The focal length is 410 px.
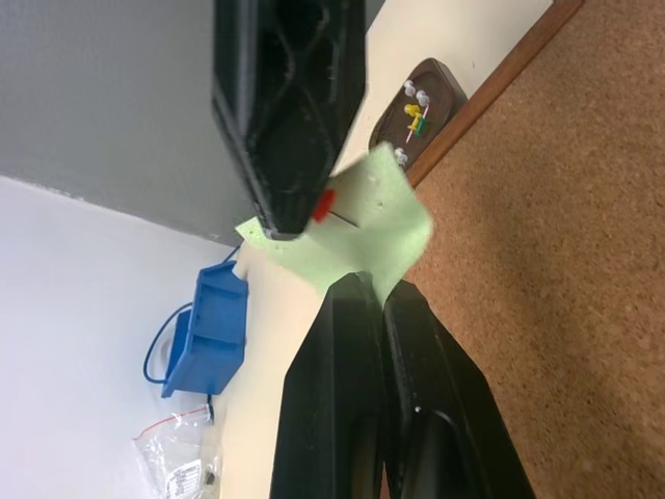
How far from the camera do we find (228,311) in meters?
0.65

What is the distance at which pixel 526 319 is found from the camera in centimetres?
16.5

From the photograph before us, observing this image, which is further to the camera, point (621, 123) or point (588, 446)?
point (621, 123)

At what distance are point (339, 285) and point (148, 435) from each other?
26.24 inches

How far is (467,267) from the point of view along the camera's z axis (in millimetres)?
203

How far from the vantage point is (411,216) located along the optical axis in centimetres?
9.0

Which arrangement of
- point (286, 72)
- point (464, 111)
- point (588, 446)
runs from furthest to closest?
point (464, 111), point (588, 446), point (286, 72)

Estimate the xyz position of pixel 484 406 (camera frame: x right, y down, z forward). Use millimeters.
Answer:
(23, 23, 60)

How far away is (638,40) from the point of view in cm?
15.8

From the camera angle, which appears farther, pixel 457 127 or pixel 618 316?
pixel 457 127

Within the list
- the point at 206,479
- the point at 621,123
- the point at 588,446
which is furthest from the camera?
the point at 206,479

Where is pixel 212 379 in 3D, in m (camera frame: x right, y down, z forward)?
(-0.183, 0.195, 0.634)

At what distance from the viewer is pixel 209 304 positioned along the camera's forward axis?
635mm

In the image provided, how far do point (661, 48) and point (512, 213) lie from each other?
0.08 metres

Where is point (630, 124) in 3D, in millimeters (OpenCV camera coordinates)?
(112, -49, 151)

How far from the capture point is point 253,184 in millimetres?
70

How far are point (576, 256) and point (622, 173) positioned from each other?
3.4 centimetres

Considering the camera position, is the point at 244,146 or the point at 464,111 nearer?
the point at 244,146

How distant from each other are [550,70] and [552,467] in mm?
173

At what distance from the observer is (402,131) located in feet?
1.03

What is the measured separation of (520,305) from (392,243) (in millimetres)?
106

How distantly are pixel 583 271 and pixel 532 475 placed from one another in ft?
0.25

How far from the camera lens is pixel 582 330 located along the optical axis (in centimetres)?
14.4
